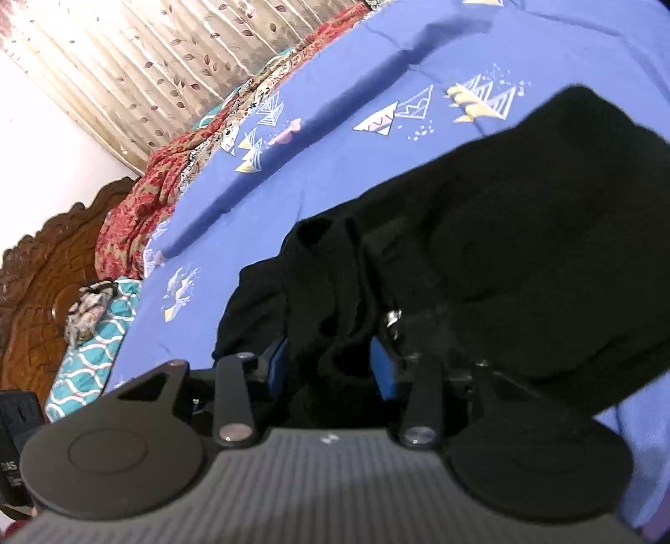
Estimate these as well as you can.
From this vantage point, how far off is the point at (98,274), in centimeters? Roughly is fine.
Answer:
107 cm
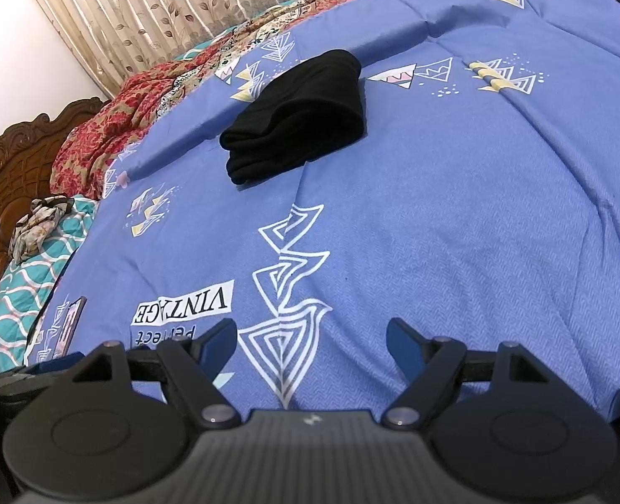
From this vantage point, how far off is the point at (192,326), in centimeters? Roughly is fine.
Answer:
29 cm
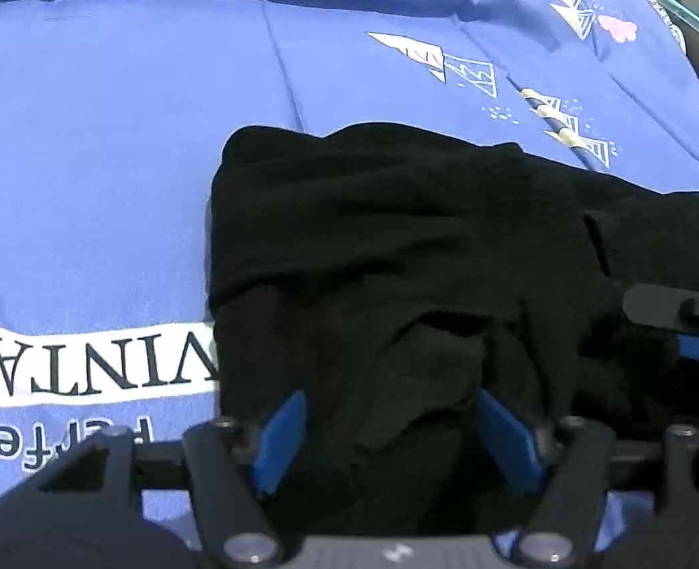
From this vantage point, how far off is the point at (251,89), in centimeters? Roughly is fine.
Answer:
38 cm
